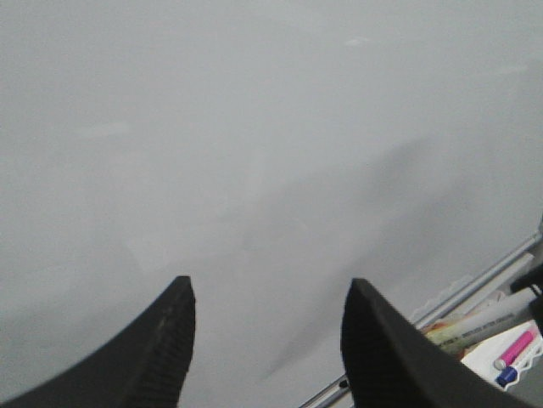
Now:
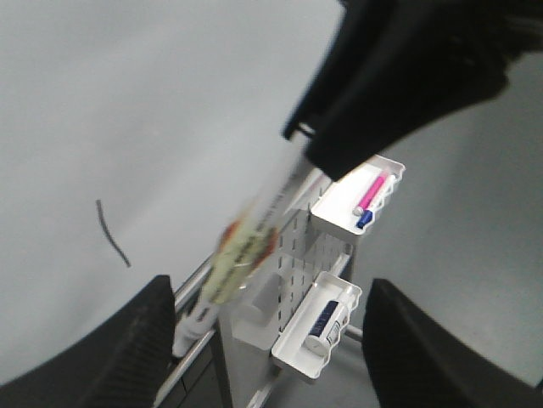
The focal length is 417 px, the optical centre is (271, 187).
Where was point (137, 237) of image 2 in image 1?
[312, 333]
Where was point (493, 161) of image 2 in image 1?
out of view
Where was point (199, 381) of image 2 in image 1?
out of view
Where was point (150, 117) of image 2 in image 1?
[351, 238]
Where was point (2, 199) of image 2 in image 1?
[252, 282]
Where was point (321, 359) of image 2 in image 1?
out of view
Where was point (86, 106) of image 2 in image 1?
[318, 225]
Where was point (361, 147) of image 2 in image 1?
moved
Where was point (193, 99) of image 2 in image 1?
[382, 228]
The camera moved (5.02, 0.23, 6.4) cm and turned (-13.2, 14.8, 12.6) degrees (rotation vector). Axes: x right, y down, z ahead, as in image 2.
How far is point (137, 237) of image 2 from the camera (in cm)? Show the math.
Match in image 1: (312, 333)
Lens distortion: small
Without the rotation = (312, 333) rotated by (13.2, -14.8, -12.6) degrees = (224, 232)
Parallax in x = 224 − 137 = 87 px
Pixels from centre = 224 − 271 = -47 px
Depth = (focal length × move right − pixels from centre × move ahead) / parallax = (417 × 5.02 − (-47) × 6.4) / 87 = (2093.34 − (-300.8)) / 87 = 2394.14 / 87 = 27.5 cm
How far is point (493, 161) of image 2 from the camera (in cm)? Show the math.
Match in image 1: out of view, so can't triangulate
Depth ≈ 179.5 cm
